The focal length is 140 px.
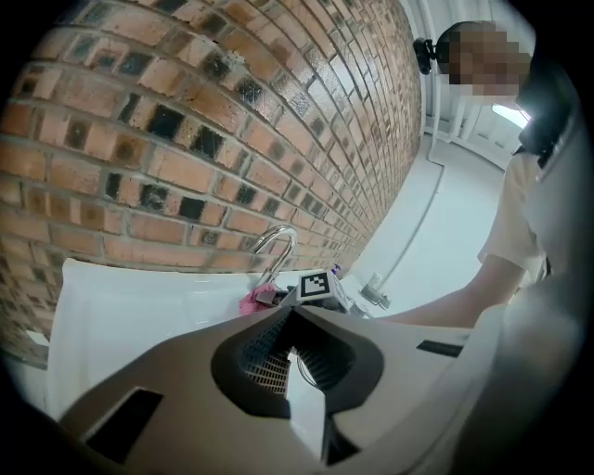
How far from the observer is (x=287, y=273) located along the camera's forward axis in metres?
0.598

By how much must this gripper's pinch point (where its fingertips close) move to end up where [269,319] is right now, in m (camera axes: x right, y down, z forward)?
(-0.024, 0.003, -0.026)

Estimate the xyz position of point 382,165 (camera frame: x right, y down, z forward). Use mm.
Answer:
(502, -395, 671)

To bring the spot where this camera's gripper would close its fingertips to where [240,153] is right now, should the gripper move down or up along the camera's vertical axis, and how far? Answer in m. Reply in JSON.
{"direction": "up", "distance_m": 0.209}

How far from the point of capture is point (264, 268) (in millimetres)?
480

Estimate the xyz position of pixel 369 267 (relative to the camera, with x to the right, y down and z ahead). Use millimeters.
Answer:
(826, 361, 1405)

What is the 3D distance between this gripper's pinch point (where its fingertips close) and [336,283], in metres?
0.151

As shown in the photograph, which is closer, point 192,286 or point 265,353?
point 265,353

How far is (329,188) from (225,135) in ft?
1.186

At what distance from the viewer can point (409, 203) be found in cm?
124.1

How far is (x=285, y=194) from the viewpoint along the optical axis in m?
0.363

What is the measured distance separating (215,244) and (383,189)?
42.66 inches

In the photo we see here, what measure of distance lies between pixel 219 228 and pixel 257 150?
0.186 metres

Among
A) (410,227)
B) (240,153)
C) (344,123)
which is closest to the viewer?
(240,153)

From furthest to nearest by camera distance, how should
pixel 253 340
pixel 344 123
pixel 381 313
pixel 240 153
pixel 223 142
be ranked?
pixel 381 313 > pixel 344 123 > pixel 240 153 > pixel 223 142 > pixel 253 340

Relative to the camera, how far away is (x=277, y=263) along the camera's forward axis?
1.294 feet

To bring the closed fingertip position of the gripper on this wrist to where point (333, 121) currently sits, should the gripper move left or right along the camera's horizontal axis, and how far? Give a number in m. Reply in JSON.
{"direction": "right", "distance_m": 0.100}

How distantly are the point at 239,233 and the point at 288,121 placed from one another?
28.1 cm

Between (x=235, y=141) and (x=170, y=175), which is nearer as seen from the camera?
(x=170, y=175)

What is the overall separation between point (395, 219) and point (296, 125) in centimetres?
151.5

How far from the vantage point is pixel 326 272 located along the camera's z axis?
0.258 metres

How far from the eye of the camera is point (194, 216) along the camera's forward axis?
24.1 cm

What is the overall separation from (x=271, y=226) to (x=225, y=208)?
146 mm

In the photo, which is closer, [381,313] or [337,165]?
[337,165]

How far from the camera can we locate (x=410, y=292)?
1.117m

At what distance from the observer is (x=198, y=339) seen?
53 mm

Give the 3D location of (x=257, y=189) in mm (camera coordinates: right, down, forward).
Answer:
(-84, -103, 303)
